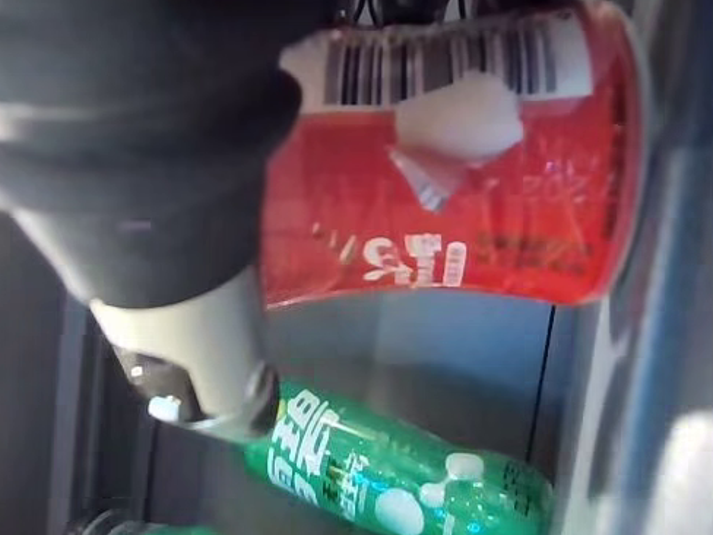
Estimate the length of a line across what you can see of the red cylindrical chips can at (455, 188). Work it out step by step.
Real span ≈ 5.1 cm
Endpoints: (454, 23), (456, 286)
Apparent span = sqrt((456 - 454)^2 + (286 - 23)^2) = 263 px
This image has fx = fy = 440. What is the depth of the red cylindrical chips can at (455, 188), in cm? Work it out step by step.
Distance from the camera = focal length * real span / apparent span = 440 * 5.1 / 263 = 8.5 cm
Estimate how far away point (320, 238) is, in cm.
8.6
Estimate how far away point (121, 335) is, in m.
0.076
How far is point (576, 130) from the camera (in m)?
0.077
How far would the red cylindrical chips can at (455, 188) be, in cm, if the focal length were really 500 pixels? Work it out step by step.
Distance from the camera = focal length * real span / apparent span = 500 * 5.1 / 263 = 9.7 cm
